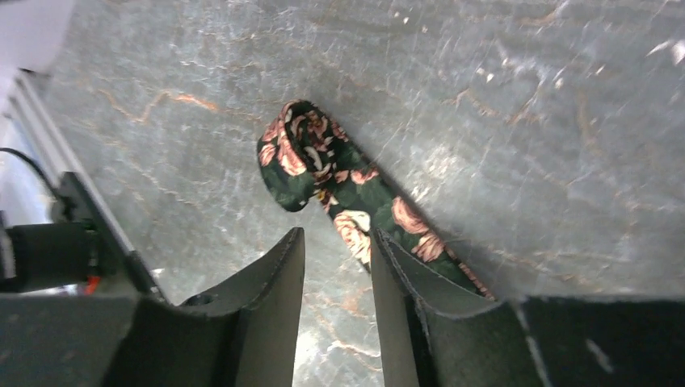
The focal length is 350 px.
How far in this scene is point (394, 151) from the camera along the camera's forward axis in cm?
20.4

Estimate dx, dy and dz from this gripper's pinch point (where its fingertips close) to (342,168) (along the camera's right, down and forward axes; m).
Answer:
(0.002, -0.033, 0.059)

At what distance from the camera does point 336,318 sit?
0.728 ft

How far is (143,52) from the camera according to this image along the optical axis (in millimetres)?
334

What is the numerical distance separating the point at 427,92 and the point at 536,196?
0.258 feet

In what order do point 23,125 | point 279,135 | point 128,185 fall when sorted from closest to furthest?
1. point 279,135
2. point 128,185
3. point 23,125

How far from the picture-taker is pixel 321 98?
0.754ft

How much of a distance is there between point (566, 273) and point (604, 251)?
0.060 feet

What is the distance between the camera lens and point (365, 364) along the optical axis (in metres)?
0.211

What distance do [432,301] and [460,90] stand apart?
0.145 metres

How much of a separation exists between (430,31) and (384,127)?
5.8 centimetres

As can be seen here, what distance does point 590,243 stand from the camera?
0.511 ft

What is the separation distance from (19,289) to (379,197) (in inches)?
12.59

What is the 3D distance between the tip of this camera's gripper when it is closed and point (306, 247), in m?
0.089

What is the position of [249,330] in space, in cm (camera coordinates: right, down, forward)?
(-1.5, 2.2, 5.5)

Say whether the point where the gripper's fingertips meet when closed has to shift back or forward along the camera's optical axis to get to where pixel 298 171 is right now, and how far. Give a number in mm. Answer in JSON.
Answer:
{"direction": "forward", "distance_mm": 39}

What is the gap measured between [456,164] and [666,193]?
86 mm

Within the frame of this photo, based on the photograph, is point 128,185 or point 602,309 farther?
point 128,185

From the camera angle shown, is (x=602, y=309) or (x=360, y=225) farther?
(x=360, y=225)

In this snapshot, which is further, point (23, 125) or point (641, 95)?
point (23, 125)

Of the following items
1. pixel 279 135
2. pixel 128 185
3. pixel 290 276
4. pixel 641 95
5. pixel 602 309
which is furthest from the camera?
pixel 128 185

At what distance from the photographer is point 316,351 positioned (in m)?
0.229

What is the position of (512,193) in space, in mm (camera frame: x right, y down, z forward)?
(85, -1, 172)

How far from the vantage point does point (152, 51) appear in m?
0.327

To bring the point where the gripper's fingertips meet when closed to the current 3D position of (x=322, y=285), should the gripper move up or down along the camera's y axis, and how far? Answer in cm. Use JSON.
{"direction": "down", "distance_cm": 4.3}

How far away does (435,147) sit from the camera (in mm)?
192

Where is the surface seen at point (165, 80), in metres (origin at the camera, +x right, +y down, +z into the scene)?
(-0.159, -0.104, 0.316)
